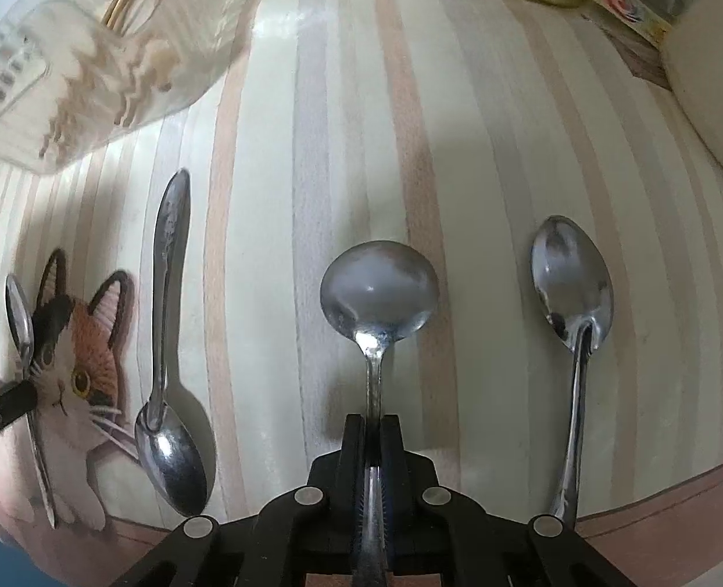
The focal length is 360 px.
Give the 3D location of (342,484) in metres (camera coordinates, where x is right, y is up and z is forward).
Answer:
(-0.005, -0.047, 0.080)

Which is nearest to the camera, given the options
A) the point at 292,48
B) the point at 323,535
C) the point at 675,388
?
the point at 323,535

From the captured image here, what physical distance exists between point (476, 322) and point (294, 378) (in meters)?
0.071

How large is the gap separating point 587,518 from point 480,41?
0.240 m

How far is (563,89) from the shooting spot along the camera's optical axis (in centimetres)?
14.3

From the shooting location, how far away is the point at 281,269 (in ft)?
0.454

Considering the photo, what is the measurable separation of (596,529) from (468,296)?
12.1cm

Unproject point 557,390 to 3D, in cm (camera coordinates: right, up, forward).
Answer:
(7.5, -3.6, 12.0)

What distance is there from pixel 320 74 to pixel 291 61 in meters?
0.022

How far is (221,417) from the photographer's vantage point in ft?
0.429

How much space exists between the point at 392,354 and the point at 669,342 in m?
0.128

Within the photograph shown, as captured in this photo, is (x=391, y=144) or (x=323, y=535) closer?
(x=323, y=535)

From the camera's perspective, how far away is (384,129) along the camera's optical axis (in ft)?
0.477

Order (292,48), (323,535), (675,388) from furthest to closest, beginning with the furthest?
(292,48) → (675,388) → (323,535)

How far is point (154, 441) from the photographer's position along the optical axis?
0.121 meters

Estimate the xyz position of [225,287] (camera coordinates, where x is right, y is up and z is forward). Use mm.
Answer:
(-55, 3, 140)

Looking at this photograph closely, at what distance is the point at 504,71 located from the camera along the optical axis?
147 mm

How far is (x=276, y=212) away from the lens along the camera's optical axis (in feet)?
0.469

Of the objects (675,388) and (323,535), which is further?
(675,388)

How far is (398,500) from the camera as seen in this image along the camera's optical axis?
0.238ft

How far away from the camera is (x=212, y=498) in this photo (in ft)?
0.411
